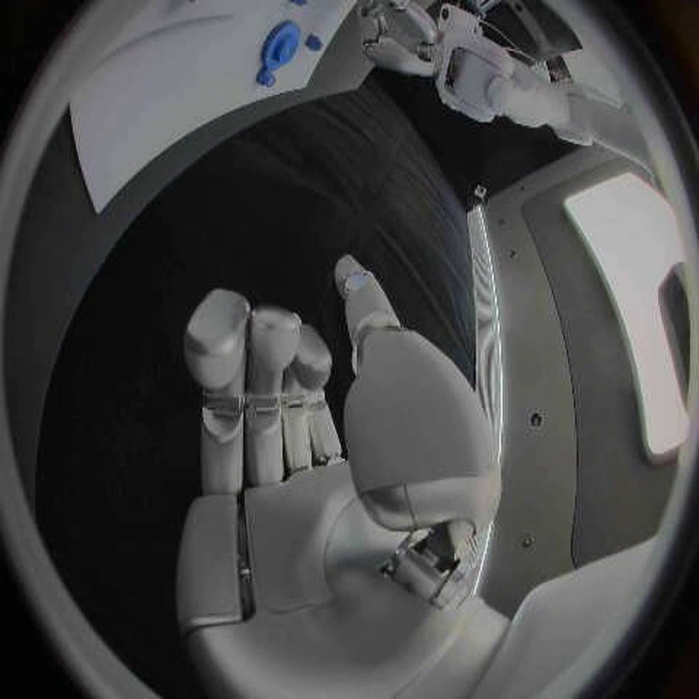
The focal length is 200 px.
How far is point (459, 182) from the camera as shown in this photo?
7.442ft

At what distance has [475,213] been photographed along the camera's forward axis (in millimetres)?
2381

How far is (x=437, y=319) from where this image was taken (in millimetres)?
1247

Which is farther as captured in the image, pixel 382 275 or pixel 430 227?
pixel 430 227

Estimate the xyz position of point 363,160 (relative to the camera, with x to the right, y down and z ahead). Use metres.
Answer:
(0.123, -0.956, 1.023)

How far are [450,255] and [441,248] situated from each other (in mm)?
180

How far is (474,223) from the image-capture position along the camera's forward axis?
2.317 metres

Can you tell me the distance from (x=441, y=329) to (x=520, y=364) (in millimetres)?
980

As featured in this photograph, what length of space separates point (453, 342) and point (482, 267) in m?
1.341

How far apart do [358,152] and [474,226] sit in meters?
2.258

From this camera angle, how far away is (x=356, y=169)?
37.98 inches

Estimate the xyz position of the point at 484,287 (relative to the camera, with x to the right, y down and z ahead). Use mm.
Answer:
(1614, -567, 1879)

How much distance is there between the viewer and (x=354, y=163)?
0.966 m

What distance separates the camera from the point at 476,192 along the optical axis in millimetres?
2262

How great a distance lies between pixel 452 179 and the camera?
89.90 inches

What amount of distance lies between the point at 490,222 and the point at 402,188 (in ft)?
6.466

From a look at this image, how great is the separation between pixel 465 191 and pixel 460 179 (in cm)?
17.5

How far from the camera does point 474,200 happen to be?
7.742 ft

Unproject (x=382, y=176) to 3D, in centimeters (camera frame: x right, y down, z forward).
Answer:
(25.9, -93.2, 111.9)
